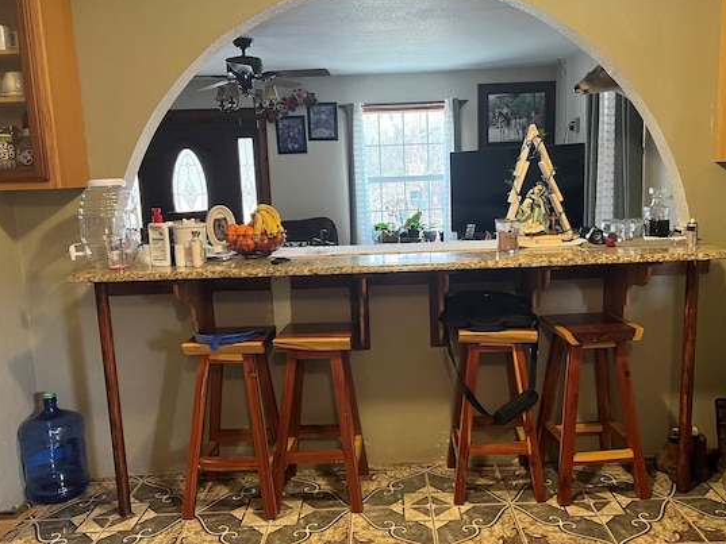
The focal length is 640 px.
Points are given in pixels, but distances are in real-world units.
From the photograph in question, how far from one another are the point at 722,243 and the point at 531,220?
0.74m

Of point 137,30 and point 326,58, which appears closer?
point 137,30

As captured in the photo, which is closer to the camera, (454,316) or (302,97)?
(454,316)

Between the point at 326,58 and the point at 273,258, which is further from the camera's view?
the point at 326,58

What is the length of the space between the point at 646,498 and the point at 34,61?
259cm

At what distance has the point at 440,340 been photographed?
2.55m

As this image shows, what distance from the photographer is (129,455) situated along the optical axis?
8.65ft

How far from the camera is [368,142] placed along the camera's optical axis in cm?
672

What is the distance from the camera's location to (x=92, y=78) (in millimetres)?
2374

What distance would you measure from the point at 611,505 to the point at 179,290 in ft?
5.62

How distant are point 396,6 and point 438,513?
2946 mm

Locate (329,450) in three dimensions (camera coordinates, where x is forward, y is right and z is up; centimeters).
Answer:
(248, -13, -69)

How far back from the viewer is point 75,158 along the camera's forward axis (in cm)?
230

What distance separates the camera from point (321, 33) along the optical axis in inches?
180

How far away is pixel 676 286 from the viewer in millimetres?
2497

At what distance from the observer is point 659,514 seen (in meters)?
2.18

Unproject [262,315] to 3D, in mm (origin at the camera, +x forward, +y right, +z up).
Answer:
(2553, -396, -171)

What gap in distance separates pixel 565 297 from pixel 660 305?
38 centimetres

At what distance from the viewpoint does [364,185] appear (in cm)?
675

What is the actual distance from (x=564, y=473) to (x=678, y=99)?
56.2 inches

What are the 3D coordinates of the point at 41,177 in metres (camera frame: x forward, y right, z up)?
(2.19, -1.08, 0.32)
